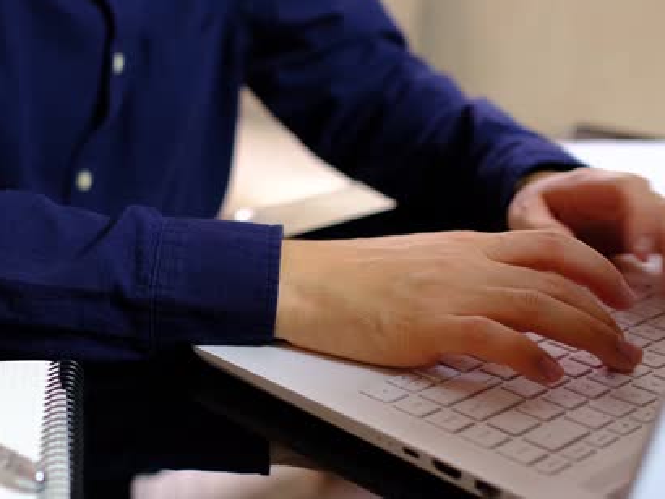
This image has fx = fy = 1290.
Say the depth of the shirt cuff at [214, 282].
0.684 metres
